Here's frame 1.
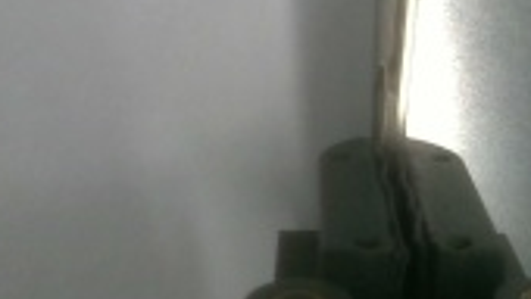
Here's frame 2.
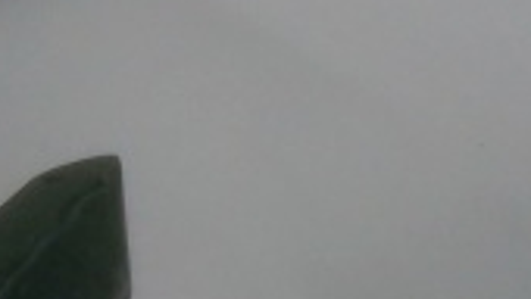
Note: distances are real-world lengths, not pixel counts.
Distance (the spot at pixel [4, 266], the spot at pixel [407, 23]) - 26.2 cm
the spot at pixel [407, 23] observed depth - 30.6 cm
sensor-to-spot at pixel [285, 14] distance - 31.8 cm
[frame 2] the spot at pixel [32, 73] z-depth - 30.6 cm
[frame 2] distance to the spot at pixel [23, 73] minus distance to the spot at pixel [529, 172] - 6.2 cm
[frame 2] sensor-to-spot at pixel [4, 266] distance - 7.1 cm
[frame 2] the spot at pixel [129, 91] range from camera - 29.3 cm
